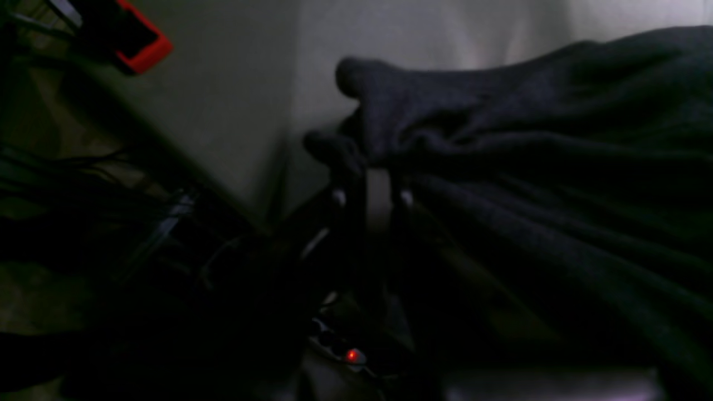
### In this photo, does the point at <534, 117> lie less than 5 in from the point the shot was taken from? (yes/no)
no

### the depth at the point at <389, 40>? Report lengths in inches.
8.0 in

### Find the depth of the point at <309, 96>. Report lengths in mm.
191 mm

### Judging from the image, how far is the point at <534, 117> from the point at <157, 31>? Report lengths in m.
0.230 m

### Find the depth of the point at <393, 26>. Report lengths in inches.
8.1 in

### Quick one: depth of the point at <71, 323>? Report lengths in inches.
29.7 in

